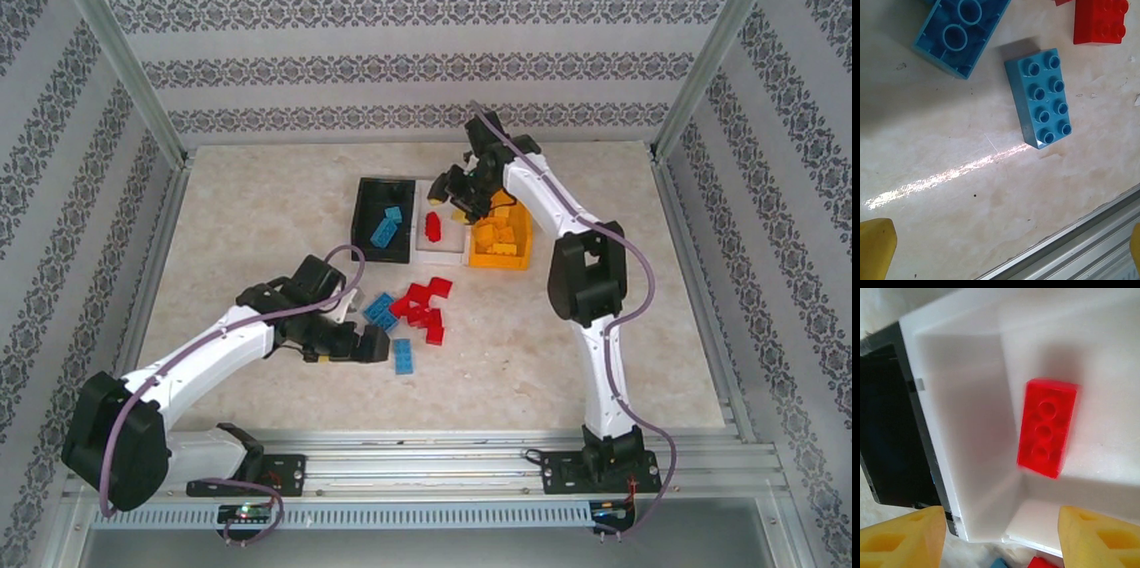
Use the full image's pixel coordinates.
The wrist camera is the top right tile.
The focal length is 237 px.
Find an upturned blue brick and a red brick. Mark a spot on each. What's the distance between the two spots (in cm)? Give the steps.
Upturned blue brick: pixel (961, 30), depth ≈ 12.2 cm
Red brick: pixel (1100, 21), depth ≈ 16.5 cm
Gap across the image ≈ 9.2 cm
Depth gap = 16.5 - 12.2 = 4.3 cm
Distance = sqrt(gap across the image^2 + depth gap^2) = sqrt(9.2^2 + 4.3^2) = 10.2 cm
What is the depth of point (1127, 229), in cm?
29.5
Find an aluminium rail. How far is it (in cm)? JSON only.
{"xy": [1110, 229], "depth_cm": 27.8}
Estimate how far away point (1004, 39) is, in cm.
15.7
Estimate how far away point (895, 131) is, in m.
0.142
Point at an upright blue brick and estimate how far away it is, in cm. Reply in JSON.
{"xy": [1039, 99], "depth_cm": 15.5}
